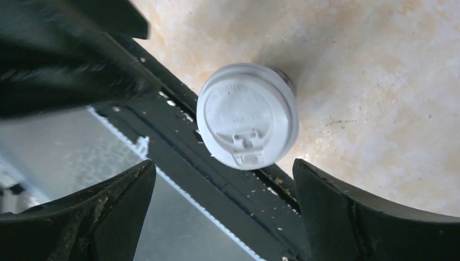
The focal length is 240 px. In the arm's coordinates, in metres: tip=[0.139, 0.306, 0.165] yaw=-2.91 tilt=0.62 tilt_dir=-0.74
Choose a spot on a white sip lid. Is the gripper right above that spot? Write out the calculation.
White sip lid: at (246, 109)
Going straight down, the gripper lands at: (248, 136)
Gap right in the picture ≈ -0.002 m
Gap up in the picture ≈ 0.024 m
Picture right, in the arm's axes = (cos(yaw), sin(yaw)) = (cos(-2.91), sin(-2.91)) = (-0.973, -0.230)
Picture up, in the arm's axes = (-sin(yaw), cos(yaw)) = (0.230, -0.973)
Move = gap right * picture right + gap up * picture up = -0.002 * (-0.973, -0.230) + 0.024 * (0.230, -0.973) = (0.007, -0.023) m
Target = tip + move = (0.139, 0.306) + (0.007, -0.023) = (0.146, 0.283) m
Distance to move = sqrt(0.007^2 + (-0.023)^2) = 0.024 m
Lined up (within 0.02 m)? 0.024 >= 0.02, so no
